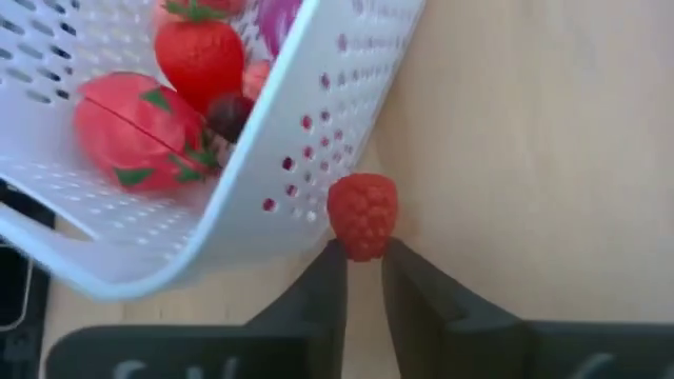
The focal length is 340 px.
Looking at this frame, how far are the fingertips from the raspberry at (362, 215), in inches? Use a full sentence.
From the end effector fingertips to the raspberry at (362, 215) it is 0.6 inches.
